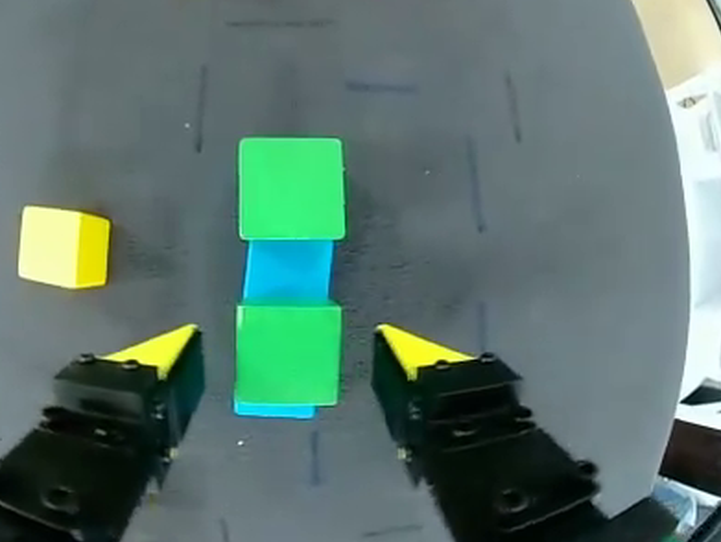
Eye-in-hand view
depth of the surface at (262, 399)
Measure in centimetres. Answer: Approximately 10.7 centimetres.
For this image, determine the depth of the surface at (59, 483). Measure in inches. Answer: Approximately 1.9 inches.
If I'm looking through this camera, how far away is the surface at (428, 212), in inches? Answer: 7.0 inches or so.
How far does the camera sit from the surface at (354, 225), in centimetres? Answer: About 17.0 centimetres.
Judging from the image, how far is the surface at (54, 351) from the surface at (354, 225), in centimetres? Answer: Just about 15.7 centimetres.
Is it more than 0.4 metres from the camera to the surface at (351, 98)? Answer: no
